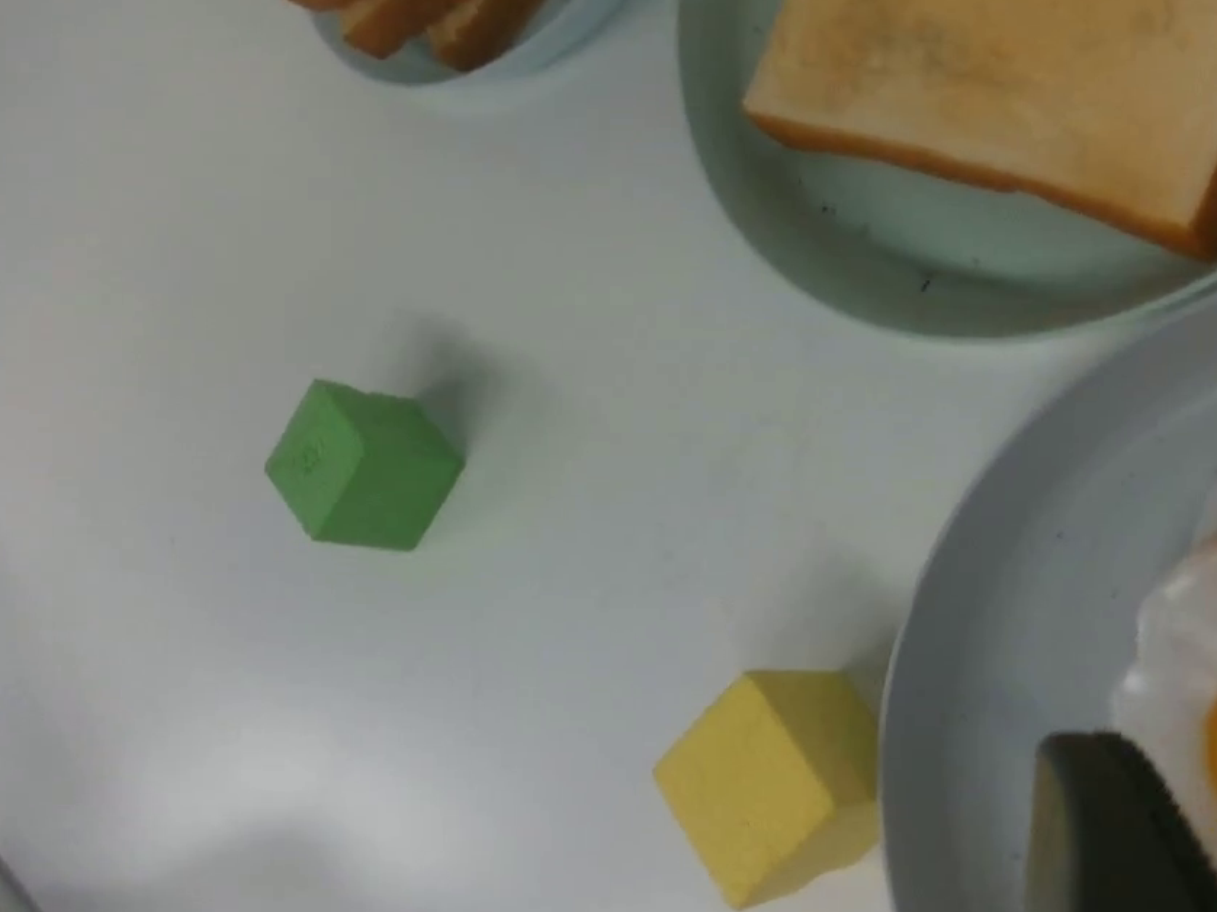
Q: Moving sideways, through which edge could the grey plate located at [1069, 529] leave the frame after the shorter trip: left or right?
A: right
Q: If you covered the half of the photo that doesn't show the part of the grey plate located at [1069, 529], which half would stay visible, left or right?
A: right
